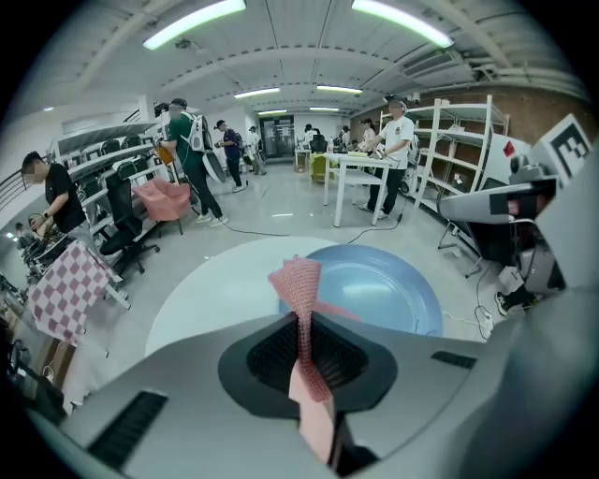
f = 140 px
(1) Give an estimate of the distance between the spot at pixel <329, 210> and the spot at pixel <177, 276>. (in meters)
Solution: 2.05 m.
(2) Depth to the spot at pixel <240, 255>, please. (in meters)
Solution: 0.33 m.
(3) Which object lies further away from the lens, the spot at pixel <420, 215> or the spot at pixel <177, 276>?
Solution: The spot at pixel <420, 215>.
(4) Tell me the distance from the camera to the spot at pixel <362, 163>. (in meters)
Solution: 1.23 m.
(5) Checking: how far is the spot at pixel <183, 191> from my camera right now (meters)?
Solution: 1.74 m.
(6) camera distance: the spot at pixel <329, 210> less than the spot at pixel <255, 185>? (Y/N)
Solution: Y.
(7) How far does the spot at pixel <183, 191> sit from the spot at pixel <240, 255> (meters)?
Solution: 2.33 m.
